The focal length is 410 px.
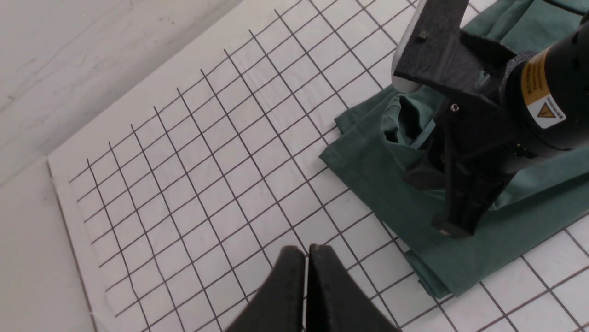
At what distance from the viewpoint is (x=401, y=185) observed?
0.470 m

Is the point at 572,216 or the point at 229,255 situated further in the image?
the point at 229,255

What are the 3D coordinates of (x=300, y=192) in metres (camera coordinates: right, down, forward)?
(0.005, 0.028, 0.533)

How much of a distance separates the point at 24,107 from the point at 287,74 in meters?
0.435

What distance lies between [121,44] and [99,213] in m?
0.268

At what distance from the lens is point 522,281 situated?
42.3 cm

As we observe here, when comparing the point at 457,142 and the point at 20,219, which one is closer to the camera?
the point at 457,142

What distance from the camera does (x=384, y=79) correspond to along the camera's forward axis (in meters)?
0.533

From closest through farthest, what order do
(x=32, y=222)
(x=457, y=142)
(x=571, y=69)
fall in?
1. (x=571, y=69)
2. (x=457, y=142)
3. (x=32, y=222)

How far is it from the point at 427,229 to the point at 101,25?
54.4cm

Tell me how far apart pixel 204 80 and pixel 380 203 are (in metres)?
0.336

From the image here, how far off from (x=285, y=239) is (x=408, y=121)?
20.7 centimetres

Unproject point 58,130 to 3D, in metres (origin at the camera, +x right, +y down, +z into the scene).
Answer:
(-0.418, -0.071, 0.732)

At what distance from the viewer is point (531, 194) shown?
15.91 inches

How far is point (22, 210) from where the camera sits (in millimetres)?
698

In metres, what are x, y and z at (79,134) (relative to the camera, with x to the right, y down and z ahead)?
(-0.362, -0.061, 0.695)

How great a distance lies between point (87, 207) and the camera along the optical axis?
648 mm

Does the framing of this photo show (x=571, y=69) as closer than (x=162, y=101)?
Yes

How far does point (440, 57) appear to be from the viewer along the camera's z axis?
0.792 feet

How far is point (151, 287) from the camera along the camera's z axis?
22.49 inches

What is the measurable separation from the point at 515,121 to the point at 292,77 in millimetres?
379

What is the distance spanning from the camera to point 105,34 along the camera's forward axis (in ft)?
2.094

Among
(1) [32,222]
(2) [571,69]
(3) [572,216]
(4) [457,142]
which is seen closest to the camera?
(2) [571,69]
